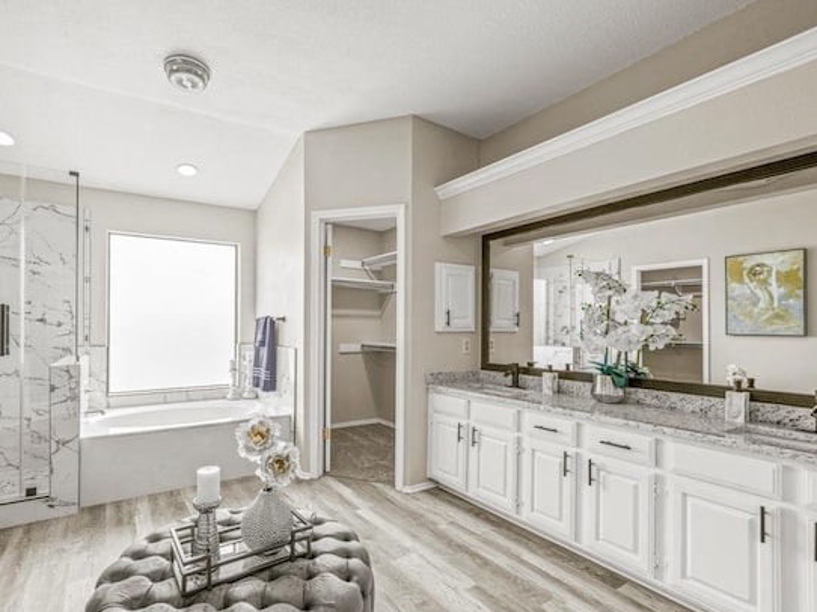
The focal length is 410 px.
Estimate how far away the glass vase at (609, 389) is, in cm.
243.4
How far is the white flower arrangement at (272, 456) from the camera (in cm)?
155.7
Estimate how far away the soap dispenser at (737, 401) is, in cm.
194.4
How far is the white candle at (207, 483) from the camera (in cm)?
146.7
